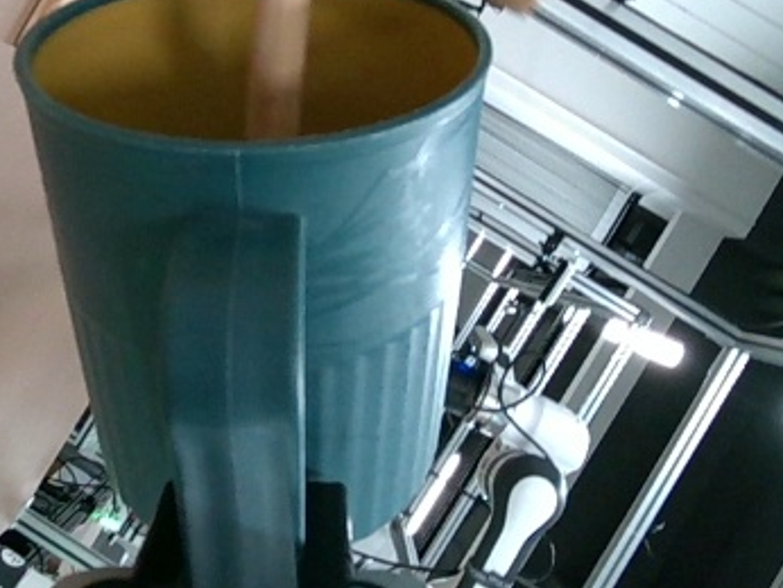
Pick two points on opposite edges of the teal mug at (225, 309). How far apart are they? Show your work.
Physical span ≈ 6.8 cm
Edge pixels: (79, 342), (463, 257)
Span in the image = √((463 - 79)² + (342 - 257)²) = 393 px
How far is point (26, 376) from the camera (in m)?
1.282
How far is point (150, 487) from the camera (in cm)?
16.3
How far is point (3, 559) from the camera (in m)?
1.229
